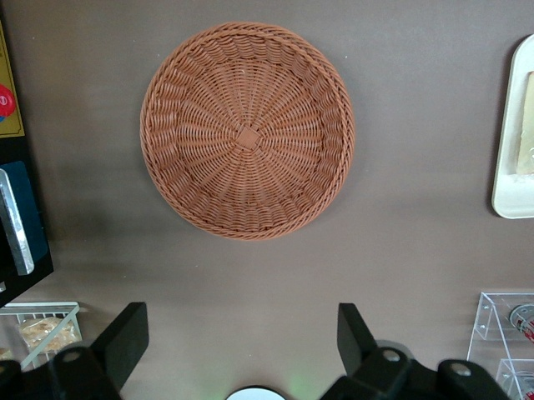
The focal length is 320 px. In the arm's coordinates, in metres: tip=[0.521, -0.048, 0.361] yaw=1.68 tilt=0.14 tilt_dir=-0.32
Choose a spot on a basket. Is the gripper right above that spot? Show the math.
Basket: at (247, 118)
Going straight down, the gripper lands at: (272, 173)
Offset right in the image ~ -0.036 m
Offset up in the image ~ 0.082 m
Image right, in the arm's axes = (cos(yaw), sin(yaw)) = (cos(1.68), sin(1.68)) = (-0.109, 0.994)
Image up, in the arm's axes = (-sin(yaw), cos(yaw)) = (-0.994, -0.109)
Move = offset right * image right + offset up * image up = -0.036 * (-0.109, 0.994) + 0.082 * (-0.994, -0.109) = (-0.078, -0.045) m
New position = tip + move = (0.521, -0.048) + (-0.078, -0.045) = (0.443, -0.093) m
Distance to move = sqrt((-0.078)**2 + (-0.045)**2) = 0.090 m
Lined up (within 0.02 m)? 0.090 >= 0.02, so no
